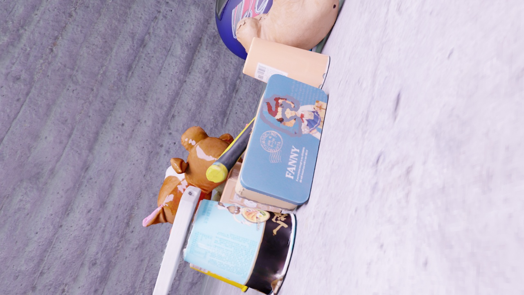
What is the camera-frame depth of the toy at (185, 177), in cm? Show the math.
Opposite edges: (199, 126), (155, 224)
Physical size parallel to the image plane ≈ 19.4 cm
Size in pixels = √((199 - 155)² + (224 - 126)²) = 107 px
Focal length ≈ 380 px
Depth = focal length × physical size / size in pixels = 380 × 19.4 / 107 = 68.9 cm
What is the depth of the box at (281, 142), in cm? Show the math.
Opposite edges: (304, 83), (269, 205)
Physical size parallel to the image plane ≈ 16.4 cm
Size in pixels = √((304 - 269)² + (205 - 83)²) = 127 px
Depth = focal length × physical size / size in pixels = 380 × 16.4 / 127 = 49.1 cm
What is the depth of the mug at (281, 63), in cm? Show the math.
Opposite edges: (246, 56), (326, 76)
Physical size parallel to the image plane ≈ 13.0 cm
Size in pixels = √((326 - 246)² + (76 - 56)²) = 82 px
Depth = focal length × physical size / size in pixels = 380 × 13.0 / 82 = 60.2 cm
